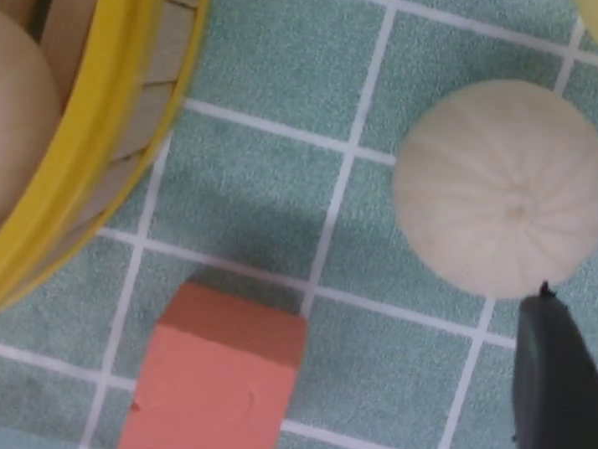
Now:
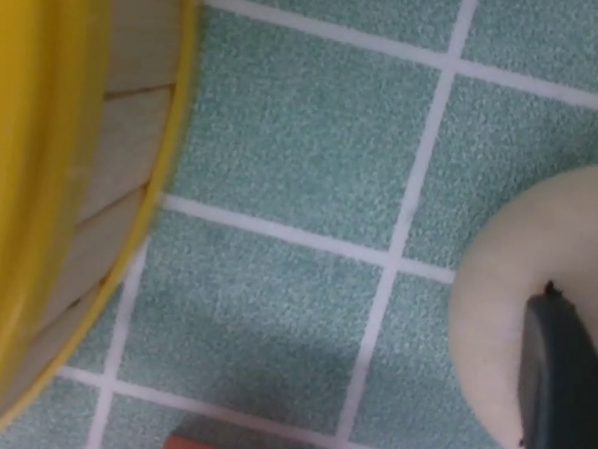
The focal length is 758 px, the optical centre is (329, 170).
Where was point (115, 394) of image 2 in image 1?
[144, 250]
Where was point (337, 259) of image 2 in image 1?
[311, 147]
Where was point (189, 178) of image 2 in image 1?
[203, 85]
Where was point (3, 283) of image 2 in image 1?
[106, 97]
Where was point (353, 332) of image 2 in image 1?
[322, 203]
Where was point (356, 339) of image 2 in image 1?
[324, 208]
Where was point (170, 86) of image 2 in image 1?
[195, 9]
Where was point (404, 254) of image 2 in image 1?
[360, 143]
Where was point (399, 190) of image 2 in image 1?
[356, 96]
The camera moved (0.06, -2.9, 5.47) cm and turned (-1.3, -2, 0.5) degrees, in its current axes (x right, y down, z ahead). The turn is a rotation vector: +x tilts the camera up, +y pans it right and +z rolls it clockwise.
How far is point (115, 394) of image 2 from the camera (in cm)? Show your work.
Match in image 1: (144, 250)
Lens distortion: small
Without the rotation = (144, 250) rotated by (1.3, 2, -0.5) degrees = (173, 234)
Disparity in y = 234 − 394 = -160 px
Pixels from centre = 234 − 170 = 64 px
Depth = (focal length × move down − pixels from centre × move ahead) / disparity = (758 × (-2.9) − 64 × 5.47) / (-160) = (-2198.2 − 350.08) / (-160) = -2548.28 / (-160) = 15.9 cm
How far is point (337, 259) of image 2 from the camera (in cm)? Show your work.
Match in image 1: (311, 147)
Lens distortion: small
Without the rotation = (311, 147) rotated by (1.3, 2, -0.5) degrees = (337, 130)
Disparity in y = 130 − 259 = -129 px
Pixels from centre = 130 − 170 = -40 px
Depth = (focal length × move down − pixels from centre × move ahead) / disparity = (758 × (-2.9) − (-40) × 5.47) / (-129) = (-2198.2 − (-218.8)) / (-129) = -1979.4 / (-129) = 15.3 cm
